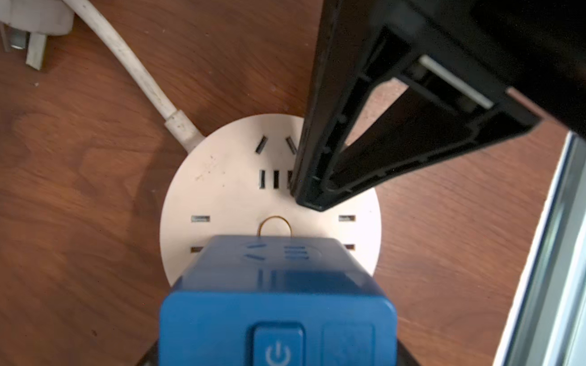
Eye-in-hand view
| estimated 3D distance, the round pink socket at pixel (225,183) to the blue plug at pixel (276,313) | 9 centimetres |
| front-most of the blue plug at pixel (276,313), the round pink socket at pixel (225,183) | the blue plug |
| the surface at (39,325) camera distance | 19 centimetres |
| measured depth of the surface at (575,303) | 26 centimetres |
